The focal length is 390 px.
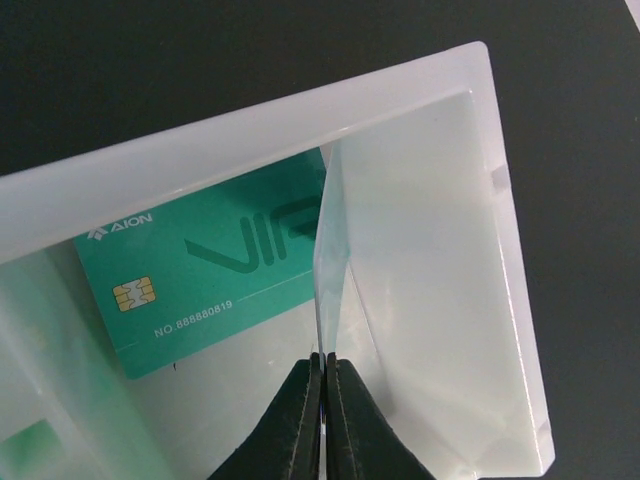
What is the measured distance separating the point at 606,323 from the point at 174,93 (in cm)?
36.1

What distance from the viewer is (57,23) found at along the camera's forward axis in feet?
0.373

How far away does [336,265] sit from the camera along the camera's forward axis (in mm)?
164

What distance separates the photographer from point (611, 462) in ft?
1.161

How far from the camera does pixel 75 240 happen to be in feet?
0.369

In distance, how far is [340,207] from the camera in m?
0.159

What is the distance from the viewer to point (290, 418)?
2.49 inches

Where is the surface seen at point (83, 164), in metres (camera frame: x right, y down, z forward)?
(-0.032, -0.011, 0.053)

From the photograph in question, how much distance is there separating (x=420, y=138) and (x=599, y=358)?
1.035 feet

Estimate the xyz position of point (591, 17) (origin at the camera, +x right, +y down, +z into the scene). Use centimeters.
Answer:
(18.2, -15.2, 26.1)

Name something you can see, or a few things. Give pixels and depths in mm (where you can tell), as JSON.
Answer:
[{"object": "pale card", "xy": [322, 270]}, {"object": "teal VIP card", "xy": [200, 262], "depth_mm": 134}, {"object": "white bin", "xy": [250, 115], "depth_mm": 65}]

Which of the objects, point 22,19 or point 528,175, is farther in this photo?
point 528,175

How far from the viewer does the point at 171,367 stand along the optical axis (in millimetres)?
139

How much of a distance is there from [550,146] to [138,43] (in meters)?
0.242

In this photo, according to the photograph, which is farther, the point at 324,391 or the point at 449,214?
the point at 449,214

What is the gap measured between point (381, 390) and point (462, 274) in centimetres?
9.4

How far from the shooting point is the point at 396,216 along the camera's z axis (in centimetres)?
13.6

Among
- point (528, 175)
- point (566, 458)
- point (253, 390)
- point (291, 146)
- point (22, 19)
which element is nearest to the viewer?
point (291, 146)
